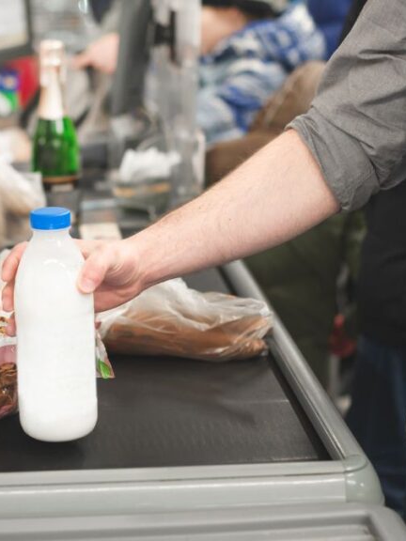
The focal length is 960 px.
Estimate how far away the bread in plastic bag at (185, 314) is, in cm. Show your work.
Edge pixels: (98, 315), (271, 328)
True span ≈ 29.3 cm
Apparent span = sqrt((271 - 98)^2 + (328 - 315)^2) = 173 px
Distance from the camera = focal length * true span / apparent span = 960 * 29.3 / 173 = 162.6 cm
